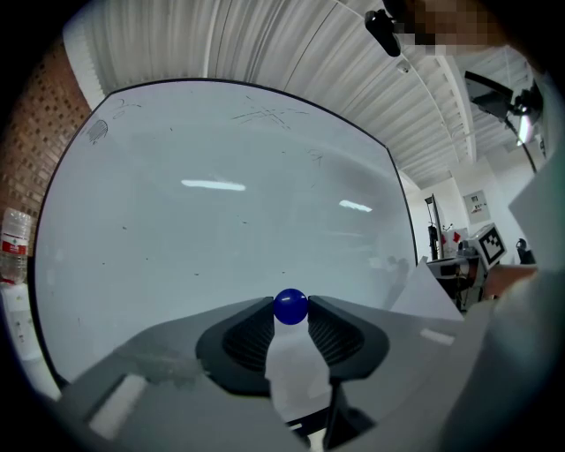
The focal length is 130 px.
<question>Which one's nearer, the spot at (161, 232) or the spot at (234, 132)? Tell me briefly.</question>
<answer>Should be the spot at (161, 232).</answer>
<question>I want the one farther from the camera, the spot at (318, 173) or the spot at (252, 190). Tell me briefly.</question>
<answer>The spot at (318, 173), it's more distant.</answer>
<question>Which one is deeper in the image, the spot at (278, 187) or the spot at (235, 234)? Tell me briefly.</question>
<answer>Looks like the spot at (278, 187).</answer>
<question>What's the distance to the spot at (242, 159) from the camera position (cm)? Tell me briefly.</question>
<answer>21.5 centimetres or so.</answer>
